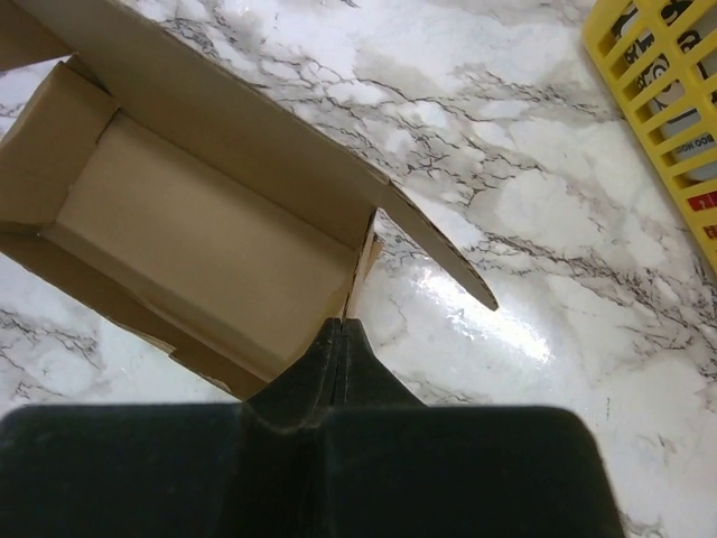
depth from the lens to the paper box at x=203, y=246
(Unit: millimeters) 256 mm
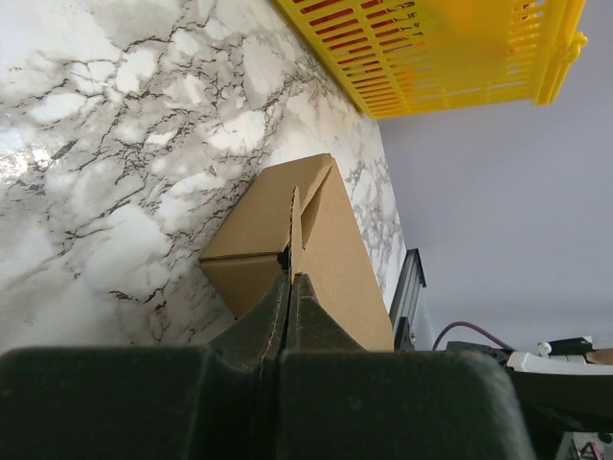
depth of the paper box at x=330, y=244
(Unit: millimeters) 207 mm
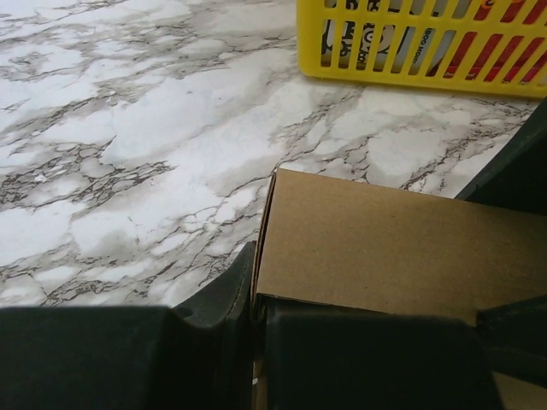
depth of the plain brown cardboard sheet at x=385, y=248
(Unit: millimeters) 90 mm
